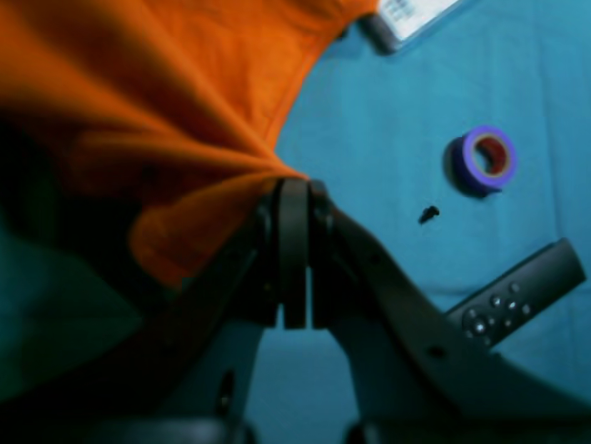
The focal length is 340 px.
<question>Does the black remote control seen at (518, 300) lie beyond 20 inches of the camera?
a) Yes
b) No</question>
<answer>b)</answer>
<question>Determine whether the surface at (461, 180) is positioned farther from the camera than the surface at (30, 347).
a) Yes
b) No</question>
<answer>a)</answer>
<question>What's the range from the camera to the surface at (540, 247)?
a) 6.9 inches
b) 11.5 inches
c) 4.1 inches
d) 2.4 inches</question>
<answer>b)</answer>
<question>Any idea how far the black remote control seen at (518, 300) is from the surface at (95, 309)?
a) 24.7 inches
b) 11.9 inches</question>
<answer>b)</answer>
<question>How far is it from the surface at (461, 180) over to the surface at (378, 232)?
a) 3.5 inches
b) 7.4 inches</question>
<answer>a)</answer>
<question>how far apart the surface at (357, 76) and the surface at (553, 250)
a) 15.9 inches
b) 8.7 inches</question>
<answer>b)</answer>
